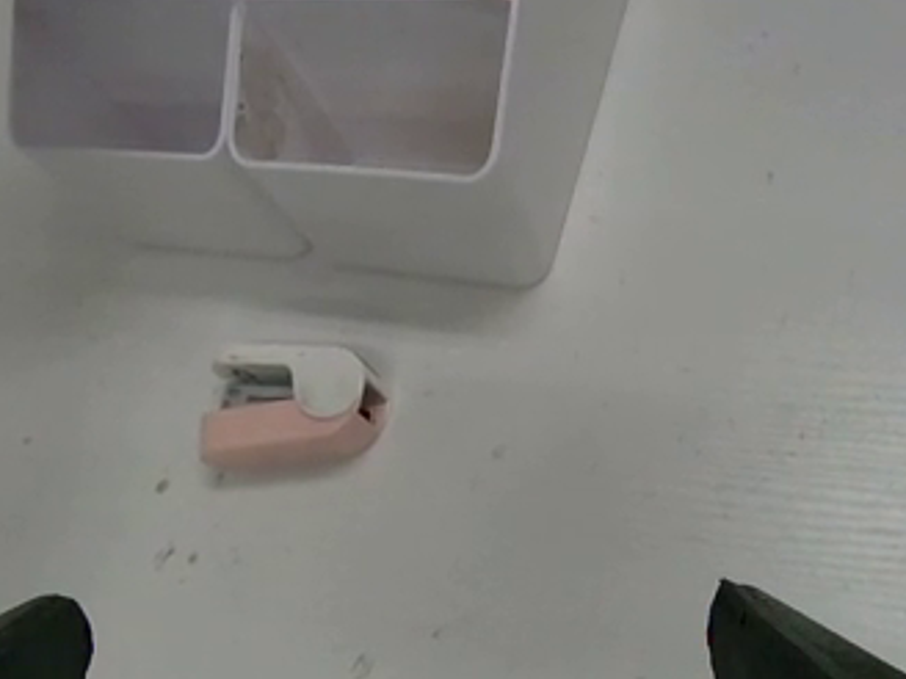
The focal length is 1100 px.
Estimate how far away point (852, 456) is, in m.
0.327
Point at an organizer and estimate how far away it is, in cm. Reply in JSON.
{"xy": [388, 133], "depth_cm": 39.3}
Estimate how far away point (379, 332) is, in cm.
39.5
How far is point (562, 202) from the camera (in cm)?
37.4
